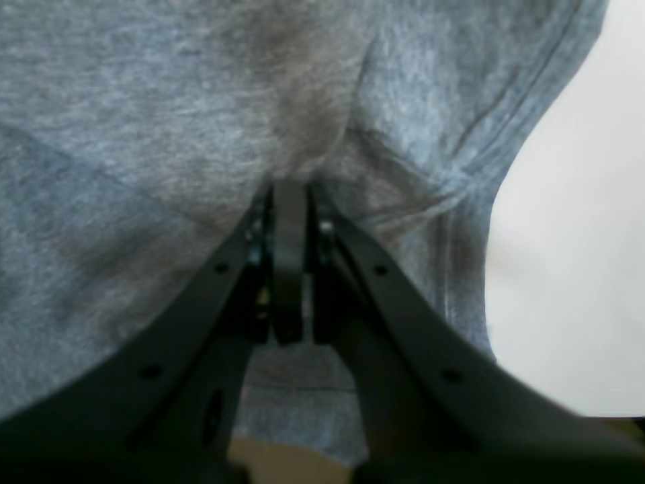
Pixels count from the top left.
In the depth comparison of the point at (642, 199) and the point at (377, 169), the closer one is the point at (377, 169).
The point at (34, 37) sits 11.5cm from the camera.
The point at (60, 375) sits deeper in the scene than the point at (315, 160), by 3.8cm.
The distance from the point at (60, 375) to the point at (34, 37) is 15.0cm.
